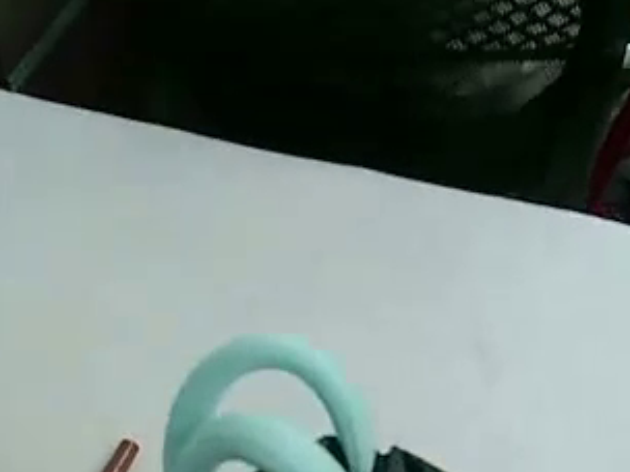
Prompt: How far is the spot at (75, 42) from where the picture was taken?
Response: around 1686 millimetres

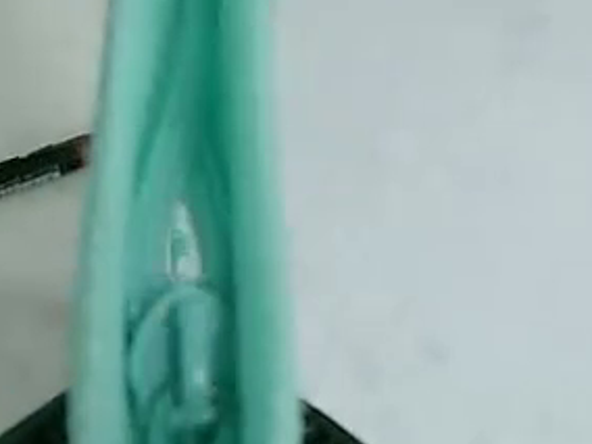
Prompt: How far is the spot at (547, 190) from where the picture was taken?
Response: around 343 millimetres

